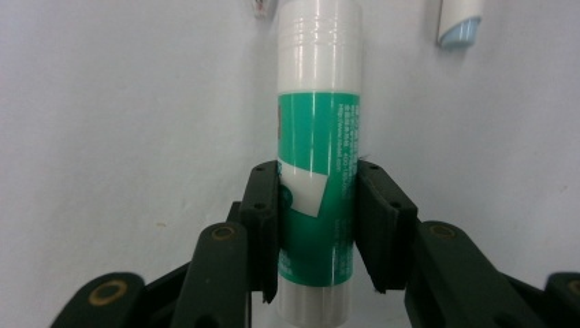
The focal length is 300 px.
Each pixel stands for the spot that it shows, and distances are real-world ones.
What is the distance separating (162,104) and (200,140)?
2.0 centimetres

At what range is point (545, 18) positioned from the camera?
0.106 metres

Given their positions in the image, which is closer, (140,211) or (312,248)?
(312,248)

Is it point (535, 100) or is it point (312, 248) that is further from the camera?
point (535, 100)

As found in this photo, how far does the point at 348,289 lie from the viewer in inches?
3.40

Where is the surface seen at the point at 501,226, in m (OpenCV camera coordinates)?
(0.082, 0.024, 0.114)

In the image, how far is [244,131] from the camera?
0.113 meters

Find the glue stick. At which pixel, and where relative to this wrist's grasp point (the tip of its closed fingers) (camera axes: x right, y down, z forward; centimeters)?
(318,137), offset (-0.2, -1.4, -3.7)

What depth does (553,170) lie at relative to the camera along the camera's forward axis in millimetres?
112

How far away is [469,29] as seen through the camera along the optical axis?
98mm

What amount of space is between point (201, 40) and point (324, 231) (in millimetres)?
82

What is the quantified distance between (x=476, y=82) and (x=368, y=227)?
74 millimetres

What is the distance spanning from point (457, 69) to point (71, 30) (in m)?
0.144

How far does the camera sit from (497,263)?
0.381 feet

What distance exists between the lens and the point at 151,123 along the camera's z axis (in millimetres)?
113

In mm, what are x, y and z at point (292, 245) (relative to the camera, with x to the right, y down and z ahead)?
(1, 23, 83)

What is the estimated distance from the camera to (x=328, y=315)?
84mm
